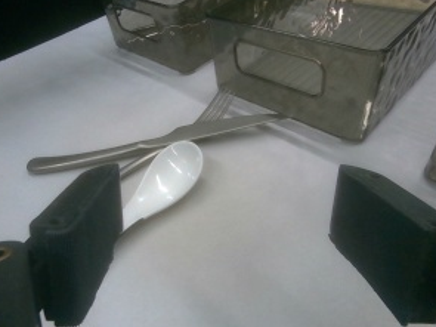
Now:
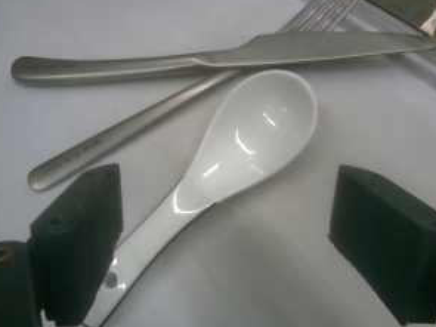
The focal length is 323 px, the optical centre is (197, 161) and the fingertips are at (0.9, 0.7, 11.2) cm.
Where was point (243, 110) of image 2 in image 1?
[162, 165]
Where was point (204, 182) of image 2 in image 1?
[137, 207]
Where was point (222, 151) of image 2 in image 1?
[149, 189]
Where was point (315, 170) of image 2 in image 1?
[212, 197]
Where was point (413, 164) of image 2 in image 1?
[273, 186]
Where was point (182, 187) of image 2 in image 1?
[124, 211]
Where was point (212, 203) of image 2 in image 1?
[140, 218]
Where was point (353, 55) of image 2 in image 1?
[235, 128]
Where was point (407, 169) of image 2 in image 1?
[270, 189]
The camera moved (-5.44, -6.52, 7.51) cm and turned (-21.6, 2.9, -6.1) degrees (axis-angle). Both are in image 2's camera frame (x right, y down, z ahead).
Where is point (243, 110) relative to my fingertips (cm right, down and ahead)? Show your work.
In image 1: (162, 165)
Lens distortion: small
Corrected for the turn = (162, 165) rotated by (21.6, -2.9, 6.1) degrees = (149, 32)
Parallax in x = 149 - 243 = -94 px
Pixels from centre = 149 - 197 = -48 px
Depth = (focal length * move right - pixels from centre * move ahead) / parallax = (323 * (-5.44) - (-48) * 7.51) / (-94) = (-1757.12 - (-360.48)) / (-94) = -1396.64 / (-94) = 14.9 cm
Right of the camera = (x - centre x) * depth / focal length = (243 - 197) * 14.9 / 323 = 2.1 cm
Down from the camera = (y - centre y) * depth / focal length = (110 - 161) * 14.9 / 323 = -2.4 cm
From the fingertips = (right, down, depth) - fingertips = (2.1, -2.4, 14.9) - (0.9, 0.7, 11.2) = (1.2, -3.1, 3.7) cm
Between the fingers? no
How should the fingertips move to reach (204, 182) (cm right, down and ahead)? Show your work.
In image 1: (137, 207)
Lens distortion: small
Corrected for the turn = (137, 207) rotated by (21.6, -2.9, 6.1) degrees = (120, 76)
Parallax in y = 76 - 182 = -106 px
Pixels from centre = 76 - 161 = -85 px
Depth = (focal length * move down - pixels from centre * move ahead) / parallax = (323 * (-6.52) - (-85) * 7.51) / (-106) = (-2105.96 - (-638.35)) / (-106) = -1467.61 / (-106) = 13.8 cm
Right of the camera = (x - centre x) * depth / focal length = (204 - 197) * 13.8 / 323 = 0.3 cm
Down from the camera = (y - centre y) * depth / focal length = (182 - 161) * 13.8 / 323 = 0.9 cm
From the fingertips = (right, down, depth) - fingertips = (0.3, 0.9, 13.8) - (0.9, 0.7, 11.2) = (-0.6, 0.2, 2.6) cm
Between the fingers? no
